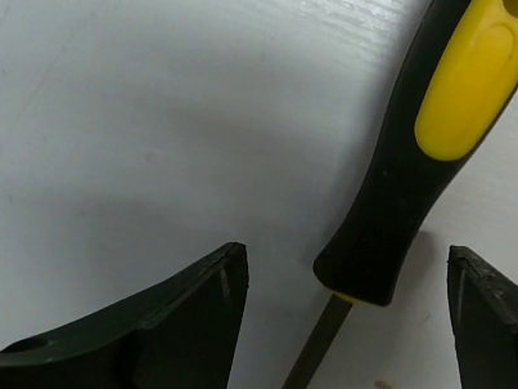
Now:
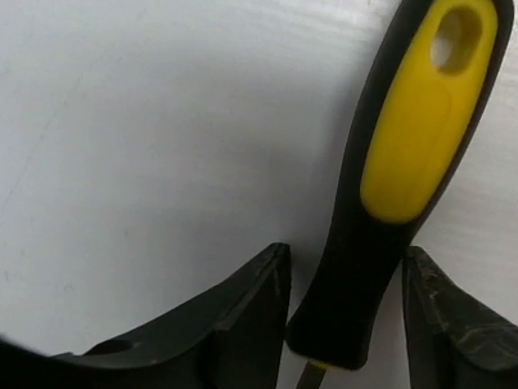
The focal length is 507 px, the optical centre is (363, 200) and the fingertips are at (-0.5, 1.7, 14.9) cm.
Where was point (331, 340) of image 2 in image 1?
[362, 275]
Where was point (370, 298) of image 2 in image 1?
[407, 232]
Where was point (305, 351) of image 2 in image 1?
[332, 284]
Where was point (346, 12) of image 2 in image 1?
out of view
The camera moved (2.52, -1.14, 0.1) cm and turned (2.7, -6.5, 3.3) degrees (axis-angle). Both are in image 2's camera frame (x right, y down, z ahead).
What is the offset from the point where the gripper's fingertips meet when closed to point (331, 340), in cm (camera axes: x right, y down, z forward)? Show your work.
In image 1: (362, 275)
Lens distortion: small
Corrected for the turn = (362, 275) rotated by (-2.7, 6.5, -3.3) degrees = (425, 298)
Shift in x = 425 - 331 = 94 px
Pixels from centre = 425 - 363 = 62 px
Depth = (focal length × move right - pixels from centre × move ahead) / shift = (507 × 2.52 - 62 × 0.1) / 94 = (1277.64 - 6.2) / 94 = 1271.44 / 94 = 13.5 cm
Right of the camera = (x - centre x) × depth / focal length = (331 - 363) × 13.5 / 507 = -0.9 cm
Down from the camera = (y - centre y) × depth / focal length = (340 - 200) × 13.5 / 507 = 3.7 cm
From the fingertips = (right, down, depth) - fingertips = (-0.9, 3.7, 13.5) - (-0.5, 1.7, 14.9) = (-0.4, 2.0, -1.4) cm
Is that point where the fingertips would close? maybe
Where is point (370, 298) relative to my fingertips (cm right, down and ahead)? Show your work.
In image 1: (407, 232)
Lens distortion: small
Corrected for the turn = (407, 232) rotated by (-2.7, 6.5, -3.3) degrees = (469, 253)
Shift in x = 469 - 370 = 99 px
Pixels from centre = 469 - 363 = 106 px
Depth = (focal length × move right - pixels from centre × move ahead) / shift = (507 × 2.52 - 106 × 0.1) / 99 = (1277.64 - 10.6) / 99 = 1267.04 / 99 = 12.8 cm
Right of the camera = (x - centre x) × depth / focal length = (370 - 363) × 12.8 / 507 = 0.2 cm
Down from the camera = (y - centre y) × depth / focal length = (298 - 200) × 12.8 / 507 = 2.5 cm
From the fingertips = (right, down, depth) - fingertips = (0.2, 2.5, 12.8) - (-0.5, 1.7, 14.9) = (0.7, 0.8, -2.1) cm
Is that point where the fingertips would close? maybe
